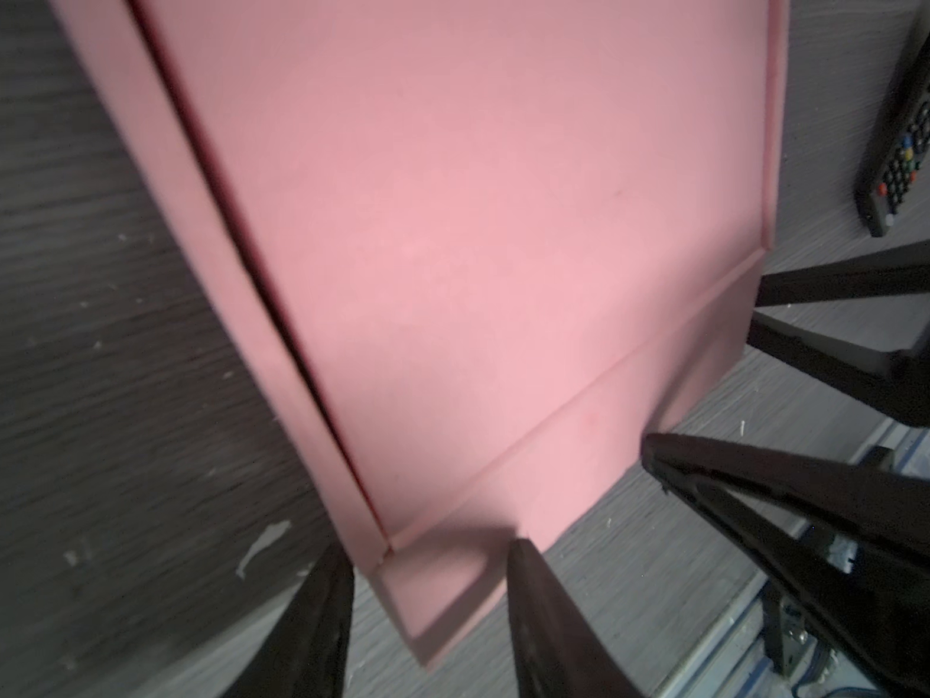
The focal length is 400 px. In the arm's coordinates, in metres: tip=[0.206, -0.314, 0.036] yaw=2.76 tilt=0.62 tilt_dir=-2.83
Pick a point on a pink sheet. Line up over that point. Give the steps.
Pink sheet: at (493, 181)
Where the gripper would land: (423, 567)
Error right in the picture ≈ 0.002 m
Error up in the picture ≈ 0.078 m
Picture right, in the arm's axes = (cos(yaw), sin(yaw)) = (cos(2.76), sin(2.76)) = (-0.928, 0.372)
Picture up, in the arm's axes = (-sin(yaw), cos(yaw)) = (-0.372, -0.928)
Move = error right × picture right + error up × picture up = 0.002 × (-0.928, 0.372) + 0.078 × (-0.372, -0.928) = (-0.031, -0.072) m
New position = tip + move = (0.206, -0.314) + (-0.031, -0.072) = (0.175, -0.386) m
Distance to move = √((-0.031)² + (-0.072)²) = 0.078 m
Already lined up (within 0.02 m)? 0.078 ≥ 0.02, so no
